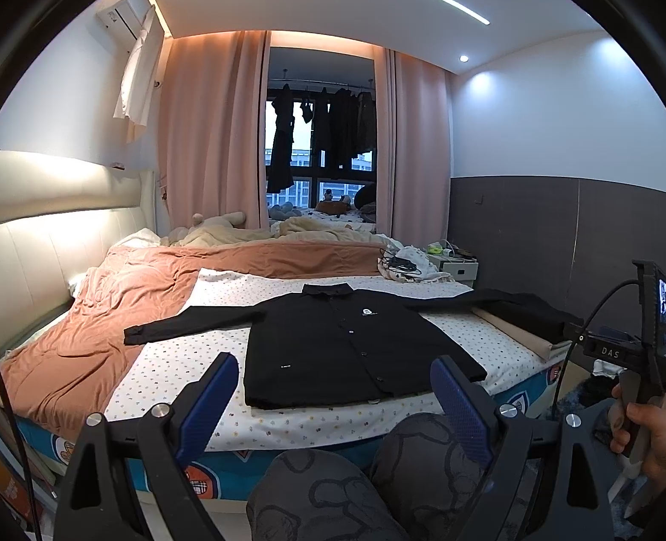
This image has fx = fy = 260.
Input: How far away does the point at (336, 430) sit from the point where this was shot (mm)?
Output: 350 millimeters
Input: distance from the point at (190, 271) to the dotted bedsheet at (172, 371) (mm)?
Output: 646 millimeters
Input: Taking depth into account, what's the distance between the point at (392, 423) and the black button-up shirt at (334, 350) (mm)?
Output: 209 millimeters
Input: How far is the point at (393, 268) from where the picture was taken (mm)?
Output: 1186 millimeters
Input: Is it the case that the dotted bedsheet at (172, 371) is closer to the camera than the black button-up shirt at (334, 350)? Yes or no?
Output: yes
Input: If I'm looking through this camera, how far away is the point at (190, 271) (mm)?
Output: 974 millimeters
